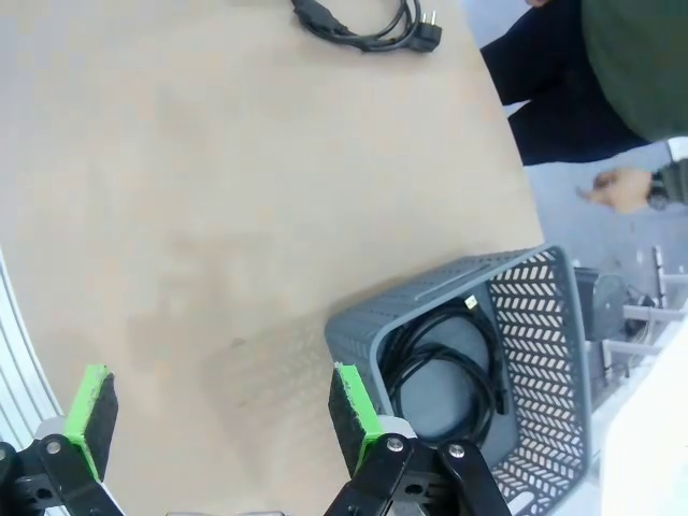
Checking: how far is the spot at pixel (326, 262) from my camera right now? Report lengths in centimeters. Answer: 37.2 centimeters
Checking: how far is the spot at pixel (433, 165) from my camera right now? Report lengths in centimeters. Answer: 41.6 centimeters
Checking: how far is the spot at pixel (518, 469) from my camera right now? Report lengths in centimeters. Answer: 42.4 centimeters
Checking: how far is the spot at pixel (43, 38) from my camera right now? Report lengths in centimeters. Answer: 26.2 centimeters
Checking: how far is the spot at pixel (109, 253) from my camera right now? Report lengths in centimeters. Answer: 30.1 centimeters
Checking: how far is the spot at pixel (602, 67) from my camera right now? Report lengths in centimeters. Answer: 51.8 centimeters
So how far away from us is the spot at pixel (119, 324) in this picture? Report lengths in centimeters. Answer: 30.4 centimeters
